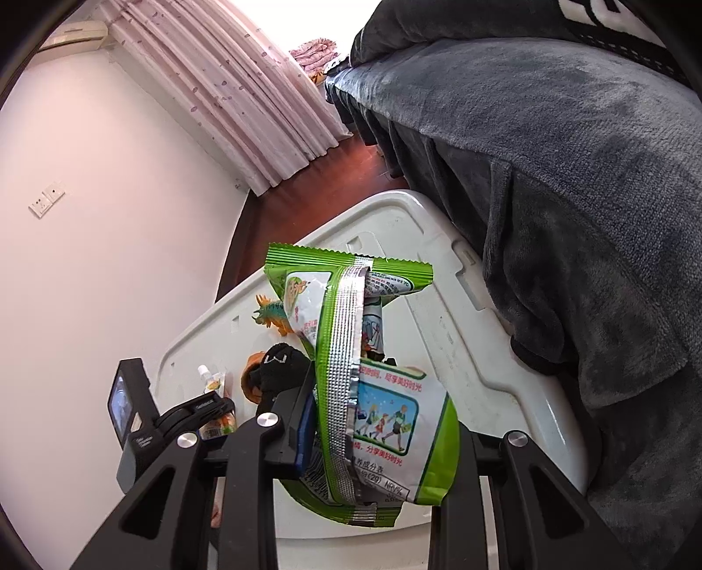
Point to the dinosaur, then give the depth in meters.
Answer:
[272,316], 0.292 meters

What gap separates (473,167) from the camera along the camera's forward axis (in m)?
0.137

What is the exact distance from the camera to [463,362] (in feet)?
0.652

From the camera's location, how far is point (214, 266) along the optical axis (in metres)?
1.232

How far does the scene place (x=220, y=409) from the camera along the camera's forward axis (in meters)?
0.244

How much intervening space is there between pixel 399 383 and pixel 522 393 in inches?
5.49

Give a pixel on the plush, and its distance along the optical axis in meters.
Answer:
(276,368), 0.236 meters

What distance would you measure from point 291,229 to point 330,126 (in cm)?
88.7

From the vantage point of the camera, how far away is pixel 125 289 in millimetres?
713

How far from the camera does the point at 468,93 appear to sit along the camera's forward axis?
5.39 inches

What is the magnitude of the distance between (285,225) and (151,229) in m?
0.721

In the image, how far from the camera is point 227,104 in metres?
1.241

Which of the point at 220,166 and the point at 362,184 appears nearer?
the point at 362,184

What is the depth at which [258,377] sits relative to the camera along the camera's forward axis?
0.268 metres

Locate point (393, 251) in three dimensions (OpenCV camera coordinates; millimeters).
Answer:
(45, -63, 304)

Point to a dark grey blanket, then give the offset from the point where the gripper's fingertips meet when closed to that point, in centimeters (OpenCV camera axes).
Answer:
(570, 219), offset (8.8, -7.2, -4.9)

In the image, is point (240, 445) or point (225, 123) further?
point (225, 123)

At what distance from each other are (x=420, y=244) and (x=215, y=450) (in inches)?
10.37

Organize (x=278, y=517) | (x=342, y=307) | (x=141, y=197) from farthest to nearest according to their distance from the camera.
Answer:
1. (x=141, y=197)
2. (x=278, y=517)
3. (x=342, y=307)

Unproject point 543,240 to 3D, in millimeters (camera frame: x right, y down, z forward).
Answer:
(98, -33, 112)
